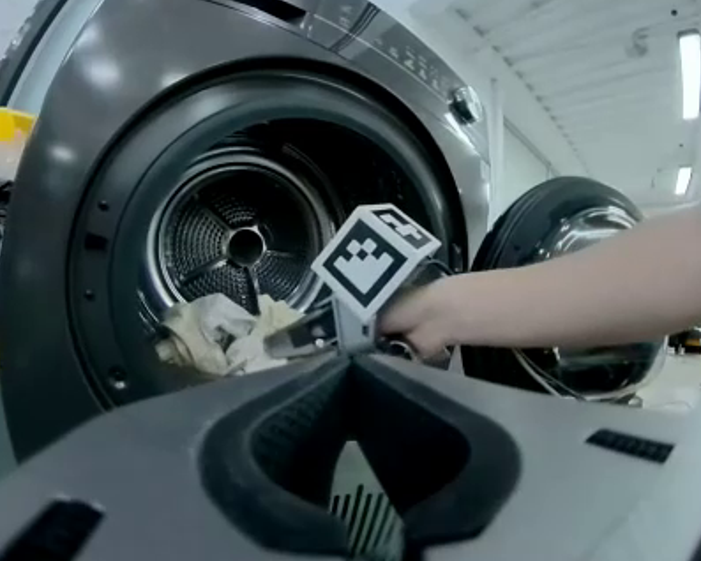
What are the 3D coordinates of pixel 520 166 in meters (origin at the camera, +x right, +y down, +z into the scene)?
(1.904, -1.193, 2.492)

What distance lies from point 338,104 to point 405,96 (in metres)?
0.095

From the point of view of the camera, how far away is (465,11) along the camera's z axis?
1349mm

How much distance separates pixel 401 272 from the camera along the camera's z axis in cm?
19.4

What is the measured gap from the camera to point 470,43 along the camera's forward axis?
5.100ft

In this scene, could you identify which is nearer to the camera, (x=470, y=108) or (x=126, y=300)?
(x=126, y=300)

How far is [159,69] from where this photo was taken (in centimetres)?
14.4

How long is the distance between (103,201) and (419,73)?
38.7 centimetres

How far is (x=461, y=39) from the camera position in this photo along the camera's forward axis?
151.8cm

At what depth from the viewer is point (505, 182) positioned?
231.9 cm

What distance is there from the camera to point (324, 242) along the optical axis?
773 mm

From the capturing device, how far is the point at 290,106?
0.728 feet

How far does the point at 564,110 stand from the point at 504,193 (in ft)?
4.726

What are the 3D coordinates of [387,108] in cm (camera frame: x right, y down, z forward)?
(4.6, -20.6, 27.8)

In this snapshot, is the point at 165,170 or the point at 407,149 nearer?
the point at 165,170

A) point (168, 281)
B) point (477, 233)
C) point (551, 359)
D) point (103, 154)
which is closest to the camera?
point (103, 154)

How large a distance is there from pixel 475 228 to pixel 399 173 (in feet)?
0.529

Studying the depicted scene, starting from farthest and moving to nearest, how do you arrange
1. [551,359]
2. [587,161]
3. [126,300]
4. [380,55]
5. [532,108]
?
[587,161] > [532,108] > [551,359] > [380,55] > [126,300]

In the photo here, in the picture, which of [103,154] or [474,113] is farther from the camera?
[474,113]

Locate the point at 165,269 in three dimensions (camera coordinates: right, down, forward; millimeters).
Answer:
(-444, -13, 569)

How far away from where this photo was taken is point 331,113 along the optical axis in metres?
0.247

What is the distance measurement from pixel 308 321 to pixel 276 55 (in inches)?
9.88

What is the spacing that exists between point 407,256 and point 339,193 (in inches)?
23.47
